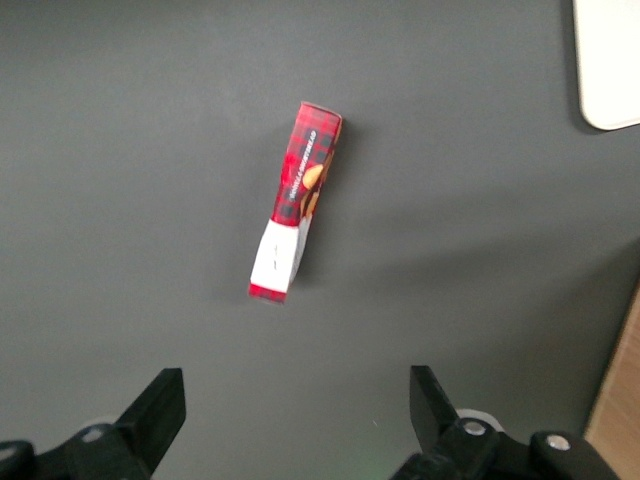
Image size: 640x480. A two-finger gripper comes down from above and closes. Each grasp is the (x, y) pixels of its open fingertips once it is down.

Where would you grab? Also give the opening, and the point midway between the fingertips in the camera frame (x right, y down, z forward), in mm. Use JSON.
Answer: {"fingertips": [[267, 199], [314, 214]], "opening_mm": 51, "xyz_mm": [-34, -40, 410]}

